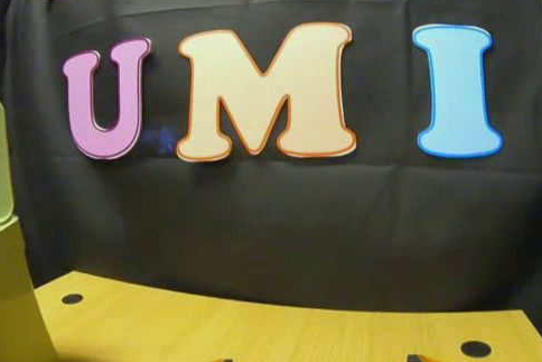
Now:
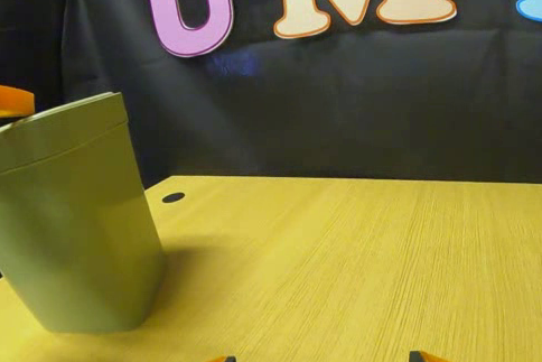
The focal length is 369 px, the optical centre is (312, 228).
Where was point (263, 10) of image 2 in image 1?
[170, 123]
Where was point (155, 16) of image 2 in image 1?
[70, 106]
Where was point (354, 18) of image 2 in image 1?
[254, 146]
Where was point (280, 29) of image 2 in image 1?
[182, 150]
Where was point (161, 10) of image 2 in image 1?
[77, 101]
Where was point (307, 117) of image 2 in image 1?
[199, 239]
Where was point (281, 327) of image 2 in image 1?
out of view
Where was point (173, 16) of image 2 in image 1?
[86, 110]
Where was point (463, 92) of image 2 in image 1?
[352, 228]
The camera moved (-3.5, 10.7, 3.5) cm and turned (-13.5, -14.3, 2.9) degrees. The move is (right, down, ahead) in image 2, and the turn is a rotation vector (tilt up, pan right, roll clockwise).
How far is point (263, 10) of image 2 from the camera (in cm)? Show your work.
Same point in image 1: (170, 123)
Lens distortion: too large to triangulate
Estimated depth ≈ 59.8 cm
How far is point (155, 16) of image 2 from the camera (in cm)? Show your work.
Same point in image 1: (70, 106)
Lens distortion: too large to triangulate
Estimated depth ≈ 67.6 cm
